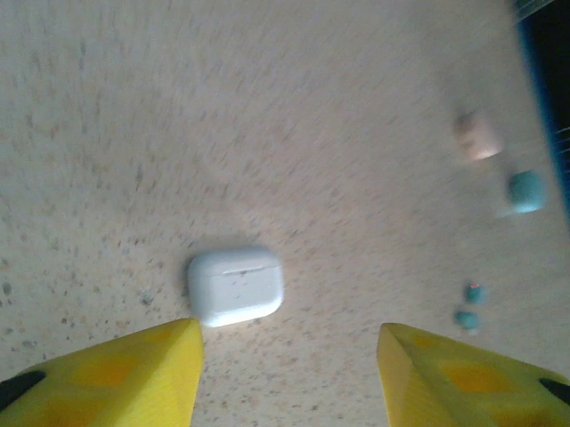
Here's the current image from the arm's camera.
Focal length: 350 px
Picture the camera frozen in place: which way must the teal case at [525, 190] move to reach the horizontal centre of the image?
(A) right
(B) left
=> (B)
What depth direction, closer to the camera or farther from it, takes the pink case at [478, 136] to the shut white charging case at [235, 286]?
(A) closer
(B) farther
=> (A)
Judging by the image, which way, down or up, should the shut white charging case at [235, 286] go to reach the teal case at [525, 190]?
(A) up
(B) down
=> (A)
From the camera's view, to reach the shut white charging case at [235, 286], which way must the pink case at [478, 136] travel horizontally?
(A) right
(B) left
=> (B)
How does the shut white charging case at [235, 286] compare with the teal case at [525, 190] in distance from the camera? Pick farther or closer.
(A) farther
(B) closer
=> (B)
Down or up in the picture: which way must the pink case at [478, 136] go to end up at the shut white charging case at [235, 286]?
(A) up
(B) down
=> (B)
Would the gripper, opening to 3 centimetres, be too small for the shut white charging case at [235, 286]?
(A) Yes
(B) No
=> (A)
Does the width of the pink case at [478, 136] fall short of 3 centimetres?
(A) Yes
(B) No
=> (B)
